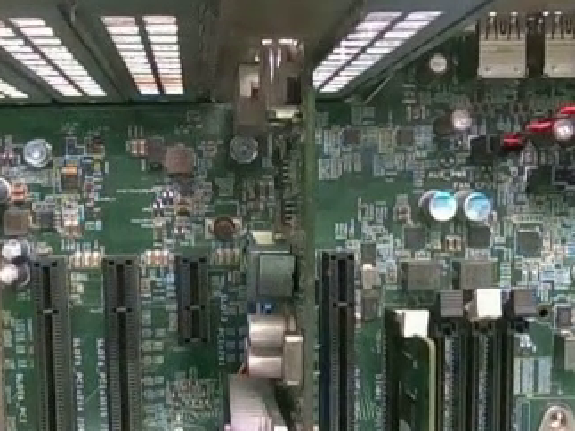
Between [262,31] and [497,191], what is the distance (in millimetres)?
119

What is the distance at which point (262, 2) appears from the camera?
0.10 m

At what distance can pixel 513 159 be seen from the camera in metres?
0.21

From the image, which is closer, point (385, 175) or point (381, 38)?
point (381, 38)

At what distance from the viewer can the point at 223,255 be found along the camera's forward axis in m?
0.20

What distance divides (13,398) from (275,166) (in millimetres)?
101

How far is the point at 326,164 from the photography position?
0.20m

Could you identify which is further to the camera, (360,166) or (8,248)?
(360,166)

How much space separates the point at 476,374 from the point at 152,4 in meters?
0.15

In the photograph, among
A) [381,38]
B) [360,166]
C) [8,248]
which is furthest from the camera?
[360,166]

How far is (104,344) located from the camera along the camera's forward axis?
197 mm

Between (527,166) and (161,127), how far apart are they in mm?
107

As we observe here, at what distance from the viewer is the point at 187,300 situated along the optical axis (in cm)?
19.5

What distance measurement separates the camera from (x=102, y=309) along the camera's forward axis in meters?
0.20

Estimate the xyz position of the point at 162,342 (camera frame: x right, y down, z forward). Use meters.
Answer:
(-0.036, 0.037, 0.200)

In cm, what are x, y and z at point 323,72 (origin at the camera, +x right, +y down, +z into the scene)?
(0.8, -3.2, 16.0)

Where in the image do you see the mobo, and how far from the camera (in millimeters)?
(168, 266), 200 millimeters

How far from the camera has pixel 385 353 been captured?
0.21 m
